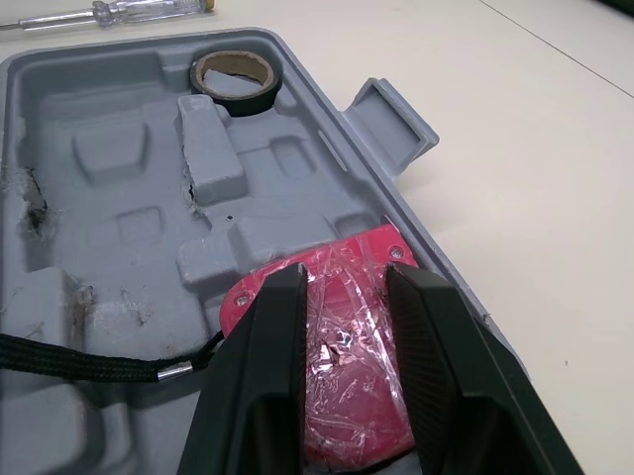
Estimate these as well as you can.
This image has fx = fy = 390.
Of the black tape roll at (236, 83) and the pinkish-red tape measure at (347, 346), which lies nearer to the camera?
pinkish-red tape measure
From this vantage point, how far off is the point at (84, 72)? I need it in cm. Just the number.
16.9
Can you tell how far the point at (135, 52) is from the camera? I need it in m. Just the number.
0.173
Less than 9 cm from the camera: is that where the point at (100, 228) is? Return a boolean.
False
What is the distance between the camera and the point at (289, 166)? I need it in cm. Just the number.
15.4
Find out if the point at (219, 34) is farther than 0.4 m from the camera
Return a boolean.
False
